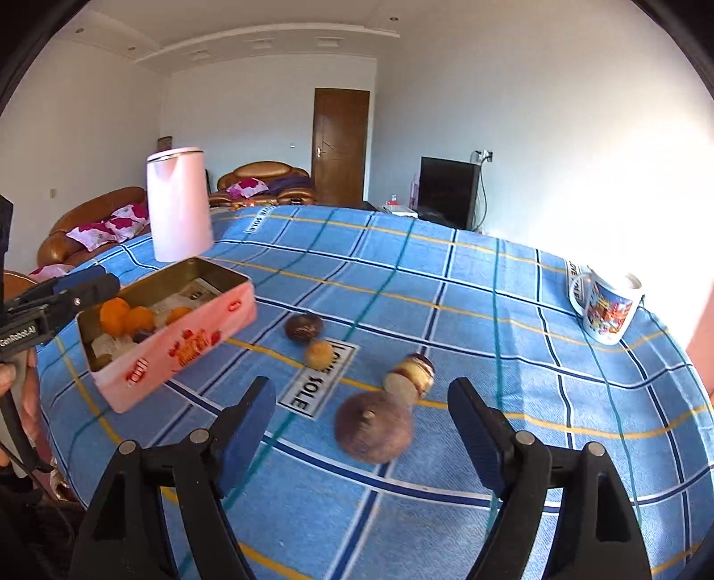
The range from the camera to pixel (471, 173) is 139 centimetres.
The distance of pixel (440, 372) from pixel (228, 101) is about 469 centimetres.
The picture puts pixel (400, 489) at a depth of 15 centimetres.
The real-world distance between pixel (559, 405) and pixel (314, 134) is approximately 456 centimetres.
The nearer to the camera, of pixel (440, 372) and pixel (240, 325), is pixel (440, 372).
In camera coordinates, pixel (314, 134) has a depth of 366 centimetres.
The vector from pixel (471, 173) to pixel (240, 325) has a length of 158 centimetres.
The z-distance from the camera to pixel (559, 405) is 19 centimetres.
